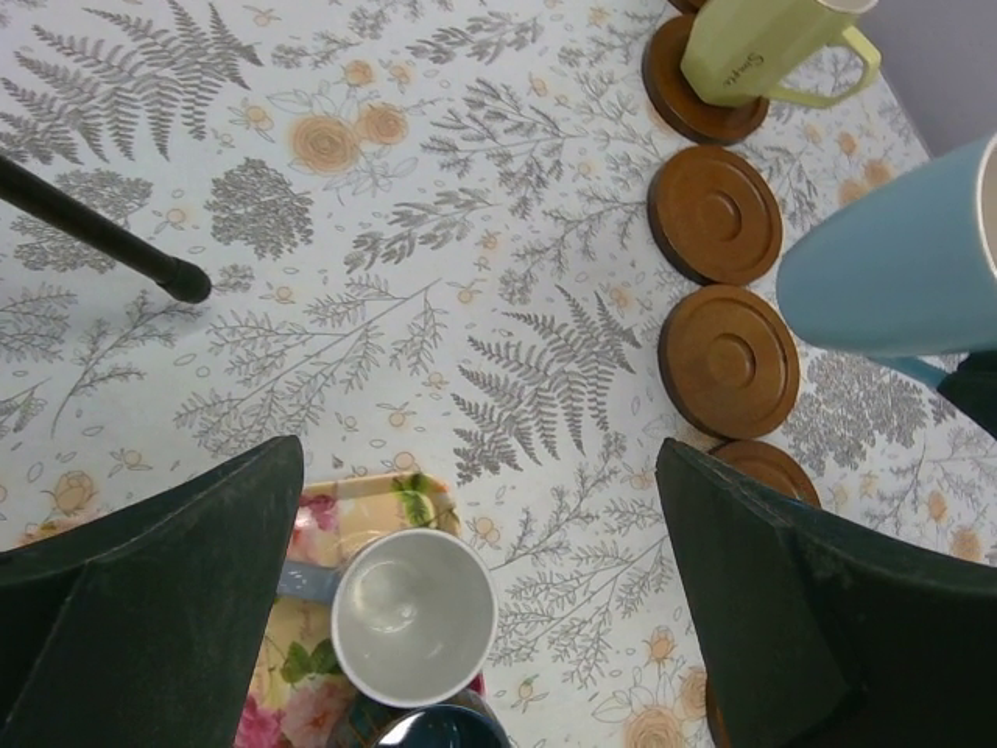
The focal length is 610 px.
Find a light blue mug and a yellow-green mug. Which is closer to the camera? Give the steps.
Light blue mug: at (891, 281), depth ≈ 24.1 cm
Yellow-green mug: at (745, 42), depth ≈ 39.6 cm
Depths: 24.1 < 39.6
Answer: light blue mug
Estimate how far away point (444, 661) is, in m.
0.264
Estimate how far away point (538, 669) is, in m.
0.347
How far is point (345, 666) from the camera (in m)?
0.232
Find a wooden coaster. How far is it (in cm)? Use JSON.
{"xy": [714, 217], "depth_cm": 44.5}
